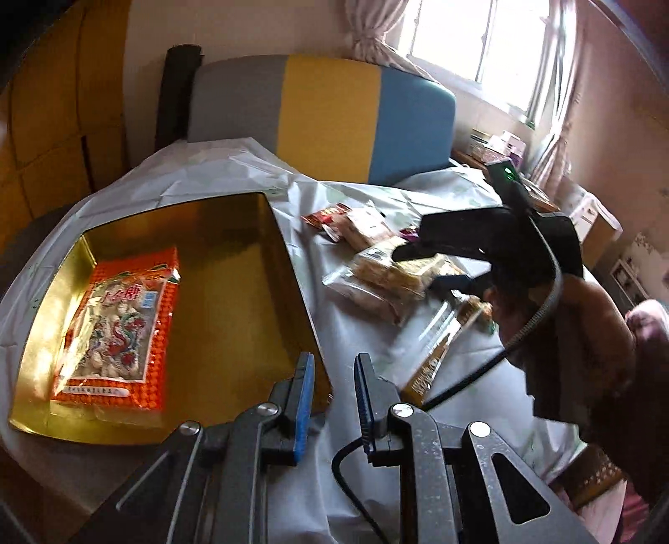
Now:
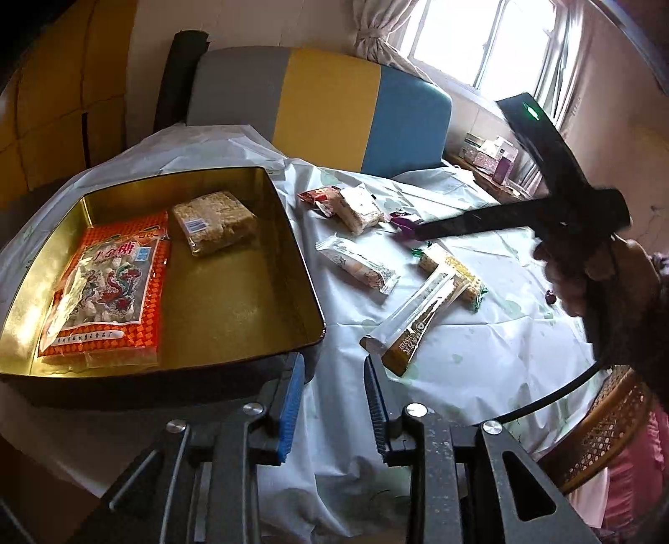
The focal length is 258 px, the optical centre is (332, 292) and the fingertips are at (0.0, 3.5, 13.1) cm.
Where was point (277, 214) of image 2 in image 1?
[280, 249]
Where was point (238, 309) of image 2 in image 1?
[243, 360]
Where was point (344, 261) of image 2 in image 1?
[353, 294]
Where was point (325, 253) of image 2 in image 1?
[332, 287]
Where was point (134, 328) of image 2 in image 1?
[139, 387]
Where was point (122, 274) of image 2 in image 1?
[127, 324]
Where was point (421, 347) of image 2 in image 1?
[435, 383]
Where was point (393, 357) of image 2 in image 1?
[406, 399]
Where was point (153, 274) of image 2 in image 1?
[158, 325]
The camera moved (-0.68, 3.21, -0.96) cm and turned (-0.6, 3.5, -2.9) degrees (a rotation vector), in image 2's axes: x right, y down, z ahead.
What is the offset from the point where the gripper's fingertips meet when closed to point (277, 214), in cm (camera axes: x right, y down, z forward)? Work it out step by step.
Match in image 1: (280, 249)
Lens distortion: too large to triangulate
Depth ≈ 24.5 cm
Right of the camera ≈ -5.5 cm
Down from the camera ≈ -7.8 cm
Offset = (right, down, depth) - fingertips = (-5.5, -7.8, 24.5) - (0.0, 3.5, 13.1) = (-5.5, -11.3, 11.4) cm
If I closed now, would that point be between the fingertips? no
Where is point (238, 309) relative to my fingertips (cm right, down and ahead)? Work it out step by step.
Match in image 1: (243, 360)
Lens distortion: small
With the camera's turn undone = (243, 360) rotated by (0.6, -3.5, 2.9) degrees = (222, 354)
Parallax in y = 354 - 309 = 45 px
Pixels from centre = 354 - 292 = 62 px
Depth = (focal length × move down - pixels from centre × move ahead) / parallax = (258 × 3.21 - 62 × (-0.96)) / 45 = (828.18 - (-59.52)) / 45 = 887.7 / 45 = 19.7 cm
Right of the camera ≈ -7.5 cm
Down from the camera ≈ 1.4 cm
Offset = (right, down, depth) - fingertips = (-7.5, 1.4, 19.7) - (0.0, 3.5, 13.1) = (-7.5, -2.1, 6.6) cm
If I closed now, would that point be between the fingertips? no
